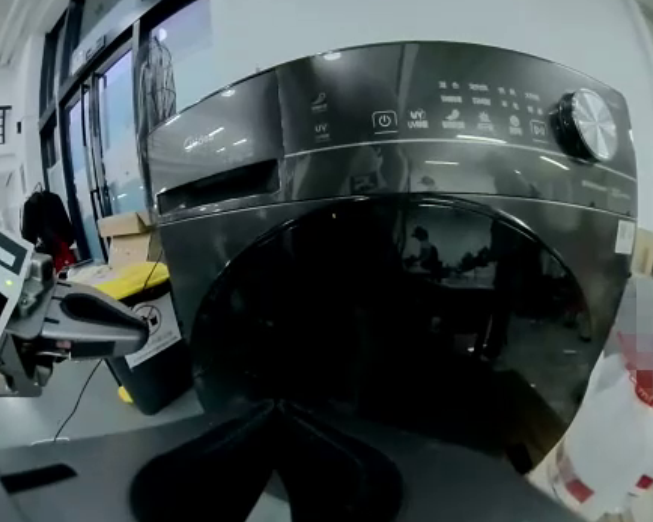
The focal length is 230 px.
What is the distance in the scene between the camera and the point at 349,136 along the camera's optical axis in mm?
182

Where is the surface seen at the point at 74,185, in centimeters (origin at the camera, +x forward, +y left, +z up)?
(163.6, 287.1, 103.1)

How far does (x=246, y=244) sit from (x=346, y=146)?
13.5 cm

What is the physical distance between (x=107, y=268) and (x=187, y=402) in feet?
2.617

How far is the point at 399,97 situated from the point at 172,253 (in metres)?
0.310

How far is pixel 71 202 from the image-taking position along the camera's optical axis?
5.460 feet

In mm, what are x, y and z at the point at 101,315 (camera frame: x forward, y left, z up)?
(158, 228, -51)

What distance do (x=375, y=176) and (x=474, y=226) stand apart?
0.304 feet

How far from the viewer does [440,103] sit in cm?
16.2

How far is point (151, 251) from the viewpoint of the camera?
1025mm

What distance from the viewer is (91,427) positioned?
454mm

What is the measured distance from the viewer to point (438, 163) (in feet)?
0.570

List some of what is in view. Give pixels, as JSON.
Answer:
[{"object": "dial", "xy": [584, 127]}]

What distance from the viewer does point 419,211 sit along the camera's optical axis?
0.623ft

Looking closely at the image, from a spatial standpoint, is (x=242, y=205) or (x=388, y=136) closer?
(x=388, y=136)

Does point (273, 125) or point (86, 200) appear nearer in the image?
point (273, 125)

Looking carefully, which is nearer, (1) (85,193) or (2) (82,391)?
(2) (82,391)

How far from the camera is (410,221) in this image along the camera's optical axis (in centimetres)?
19.4
